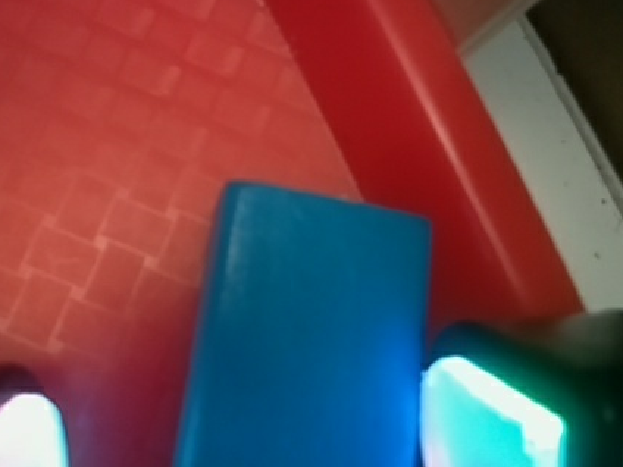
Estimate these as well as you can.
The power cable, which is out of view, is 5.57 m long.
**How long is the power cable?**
The power cable is 5.57 m long.

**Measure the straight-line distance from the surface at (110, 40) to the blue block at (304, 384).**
Around 7.8 cm.

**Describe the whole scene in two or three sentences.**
A smooth blue block sits on a textured red surface, next to a raised red edge. Brightly lit gripper tips show at the bottom left and bottom right. A pale strip and a dark area can be seen beyond the red edge at the upper right.

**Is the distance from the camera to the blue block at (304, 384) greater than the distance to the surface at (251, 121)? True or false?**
False.

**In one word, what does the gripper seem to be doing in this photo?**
Grasping

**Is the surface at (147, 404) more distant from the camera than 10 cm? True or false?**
False.

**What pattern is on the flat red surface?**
A basket-weave pattern

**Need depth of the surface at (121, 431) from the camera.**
Around 8.5 cm.

